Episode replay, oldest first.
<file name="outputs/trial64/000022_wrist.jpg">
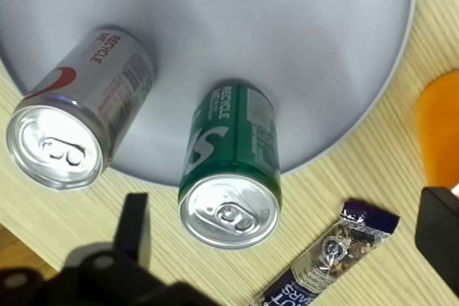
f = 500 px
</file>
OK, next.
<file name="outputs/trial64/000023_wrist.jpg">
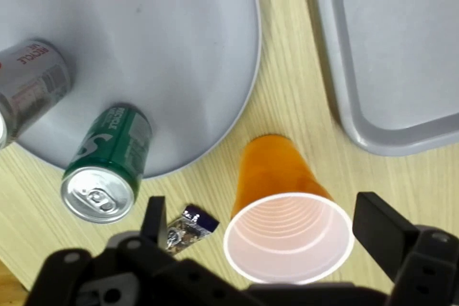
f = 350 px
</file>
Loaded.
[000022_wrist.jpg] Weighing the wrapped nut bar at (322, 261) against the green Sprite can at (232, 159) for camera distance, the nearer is the green Sprite can.
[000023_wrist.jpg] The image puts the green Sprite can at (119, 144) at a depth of 0.27 m.
